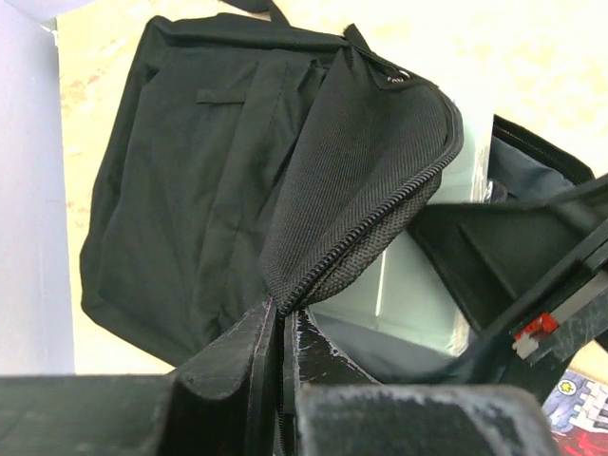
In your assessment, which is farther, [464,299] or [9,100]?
[9,100]

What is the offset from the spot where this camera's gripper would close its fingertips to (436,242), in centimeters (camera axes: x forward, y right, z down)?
(5.9, 7.4, -1.8)

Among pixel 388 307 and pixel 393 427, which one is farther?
pixel 388 307

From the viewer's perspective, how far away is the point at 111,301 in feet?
1.27

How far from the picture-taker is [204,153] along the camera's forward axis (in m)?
0.38

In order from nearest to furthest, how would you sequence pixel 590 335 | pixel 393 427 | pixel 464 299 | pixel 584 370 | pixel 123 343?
pixel 393 427
pixel 590 335
pixel 464 299
pixel 584 370
pixel 123 343

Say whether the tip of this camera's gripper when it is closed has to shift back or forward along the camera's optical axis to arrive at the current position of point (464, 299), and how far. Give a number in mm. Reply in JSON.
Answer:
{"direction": "forward", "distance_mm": 44}

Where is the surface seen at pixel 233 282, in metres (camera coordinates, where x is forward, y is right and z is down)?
(0.370, -0.064, 0.049)

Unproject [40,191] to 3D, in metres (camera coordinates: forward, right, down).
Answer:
(0.512, -0.332, -0.046)

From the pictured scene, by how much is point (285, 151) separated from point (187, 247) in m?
0.12

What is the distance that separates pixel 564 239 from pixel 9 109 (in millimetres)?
592

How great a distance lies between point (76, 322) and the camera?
48.4cm

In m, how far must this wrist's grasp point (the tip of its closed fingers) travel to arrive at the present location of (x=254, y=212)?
0.23

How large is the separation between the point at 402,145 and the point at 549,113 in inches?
10.89

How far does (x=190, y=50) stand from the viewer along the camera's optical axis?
1.335 ft

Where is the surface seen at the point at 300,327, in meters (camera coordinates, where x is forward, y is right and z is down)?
(0.105, -0.001, 0.025)

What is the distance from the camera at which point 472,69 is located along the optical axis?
39.0 cm

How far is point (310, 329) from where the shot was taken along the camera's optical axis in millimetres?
104

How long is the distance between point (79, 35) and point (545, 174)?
57.0 cm

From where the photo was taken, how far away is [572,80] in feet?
1.20

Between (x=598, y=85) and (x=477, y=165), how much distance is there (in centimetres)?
25.2

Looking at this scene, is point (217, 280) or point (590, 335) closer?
point (590, 335)

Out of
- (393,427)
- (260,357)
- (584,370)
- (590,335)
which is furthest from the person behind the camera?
(584,370)

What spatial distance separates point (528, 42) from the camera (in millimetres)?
379

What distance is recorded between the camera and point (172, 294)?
0.38m

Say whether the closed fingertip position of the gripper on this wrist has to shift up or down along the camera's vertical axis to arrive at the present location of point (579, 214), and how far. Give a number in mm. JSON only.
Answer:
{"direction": "up", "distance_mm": 30}

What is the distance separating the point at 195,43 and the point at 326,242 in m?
0.35
